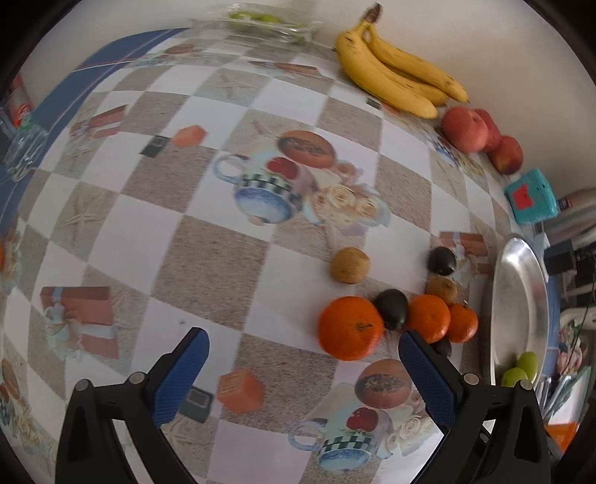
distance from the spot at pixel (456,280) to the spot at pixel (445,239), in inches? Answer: 1.6 in
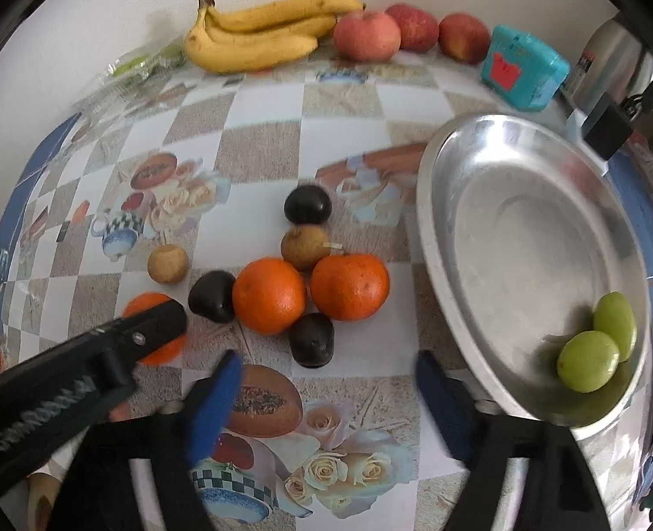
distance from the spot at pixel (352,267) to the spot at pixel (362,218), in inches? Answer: 2.2 in
